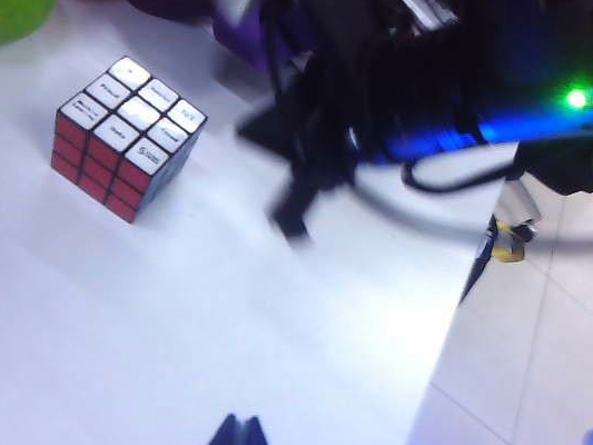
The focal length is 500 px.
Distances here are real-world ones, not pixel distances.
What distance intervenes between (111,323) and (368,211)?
21.0 centimetres

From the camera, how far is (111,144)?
0.833 feet

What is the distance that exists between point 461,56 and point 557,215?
5.790 feet

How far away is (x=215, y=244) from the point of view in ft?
1.055

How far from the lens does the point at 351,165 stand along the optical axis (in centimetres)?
23.8

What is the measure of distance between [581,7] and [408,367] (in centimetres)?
25.3

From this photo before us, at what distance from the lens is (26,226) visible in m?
0.272

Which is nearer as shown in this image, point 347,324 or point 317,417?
point 317,417

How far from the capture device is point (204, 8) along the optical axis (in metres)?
0.383

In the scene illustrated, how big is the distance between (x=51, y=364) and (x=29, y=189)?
0.321 ft

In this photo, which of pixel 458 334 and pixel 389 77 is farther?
pixel 458 334

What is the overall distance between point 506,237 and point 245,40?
0.795 m

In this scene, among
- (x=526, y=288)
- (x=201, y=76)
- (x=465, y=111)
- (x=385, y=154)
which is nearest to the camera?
(x=465, y=111)

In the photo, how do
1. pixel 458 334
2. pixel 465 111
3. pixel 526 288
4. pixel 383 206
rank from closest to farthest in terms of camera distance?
pixel 465 111 < pixel 383 206 < pixel 458 334 < pixel 526 288

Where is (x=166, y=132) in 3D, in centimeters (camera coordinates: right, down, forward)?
(-7.0, -4.8, 27.2)

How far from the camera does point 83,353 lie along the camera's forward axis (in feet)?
0.850

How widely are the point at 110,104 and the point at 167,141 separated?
3.4cm

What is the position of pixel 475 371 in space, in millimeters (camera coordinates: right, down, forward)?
(453, 376, 1290)

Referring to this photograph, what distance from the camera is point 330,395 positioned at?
31.4 centimetres

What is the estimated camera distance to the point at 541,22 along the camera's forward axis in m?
0.168

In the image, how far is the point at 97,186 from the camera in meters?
0.285

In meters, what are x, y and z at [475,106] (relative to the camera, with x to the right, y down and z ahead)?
(0.072, -0.047, 0.205)

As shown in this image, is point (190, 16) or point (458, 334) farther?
point (458, 334)
